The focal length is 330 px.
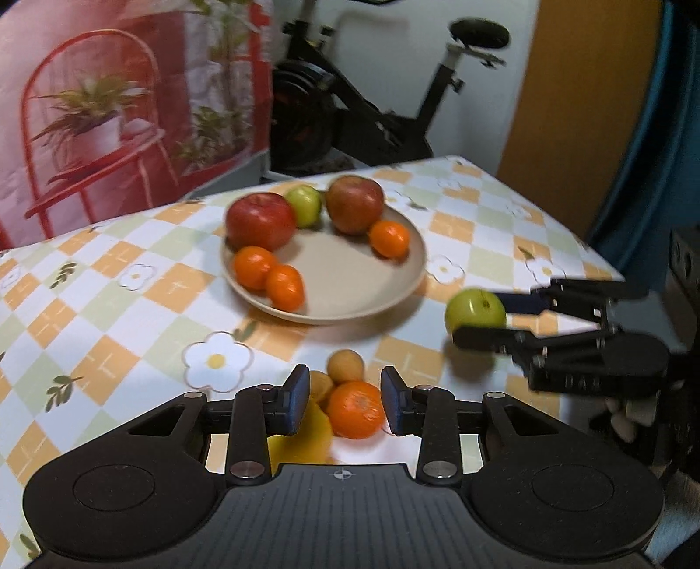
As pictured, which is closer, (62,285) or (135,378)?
(135,378)

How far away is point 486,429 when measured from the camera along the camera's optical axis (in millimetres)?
84

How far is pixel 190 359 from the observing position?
0.234 meters

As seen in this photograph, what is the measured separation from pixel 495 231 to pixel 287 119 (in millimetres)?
1117

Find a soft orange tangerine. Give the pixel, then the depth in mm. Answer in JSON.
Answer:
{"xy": [355, 409], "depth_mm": 187}

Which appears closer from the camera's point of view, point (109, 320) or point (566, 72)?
point (109, 320)

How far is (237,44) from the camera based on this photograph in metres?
0.802

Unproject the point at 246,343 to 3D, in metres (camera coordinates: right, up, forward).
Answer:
(-0.076, -0.037, 0.250)

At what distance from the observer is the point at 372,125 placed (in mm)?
1079

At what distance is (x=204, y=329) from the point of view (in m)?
0.255

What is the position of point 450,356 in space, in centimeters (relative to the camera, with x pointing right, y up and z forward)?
(8.7, -4.8, 25.3)

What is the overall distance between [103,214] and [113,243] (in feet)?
1.649

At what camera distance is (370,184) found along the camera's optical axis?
323 millimetres

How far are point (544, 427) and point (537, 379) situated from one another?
0.094 metres

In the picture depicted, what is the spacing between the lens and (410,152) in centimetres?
111.9

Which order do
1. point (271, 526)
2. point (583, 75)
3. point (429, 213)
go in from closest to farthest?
point (271, 526) → point (429, 213) → point (583, 75)

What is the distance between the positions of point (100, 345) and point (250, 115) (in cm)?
107.9

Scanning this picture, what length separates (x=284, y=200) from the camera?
0.299 meters
